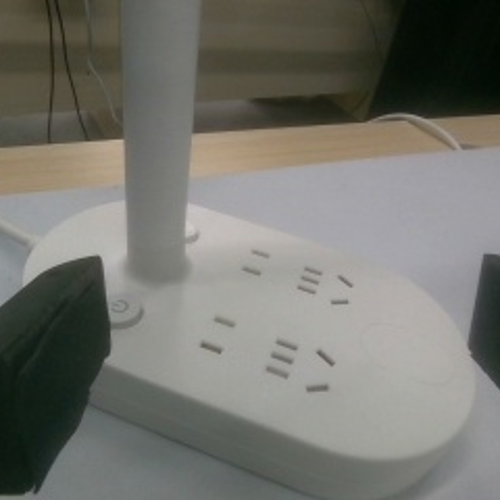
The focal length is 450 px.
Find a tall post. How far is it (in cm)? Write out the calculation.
Position in the image: (161, 136)
Opposite edges: (126, 140), (190, 140)
Size in the image = 190 - 126 = 64 px
True size ~ 2.0 cm
Depth = focal length * true size / size in the image = 450 * 2.0 / 64 = 14.1 cm
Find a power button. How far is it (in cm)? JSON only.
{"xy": [128, 311], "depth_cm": 16.2}
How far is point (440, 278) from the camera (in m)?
0.25
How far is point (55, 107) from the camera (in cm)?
125.1
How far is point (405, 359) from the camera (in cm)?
16.5
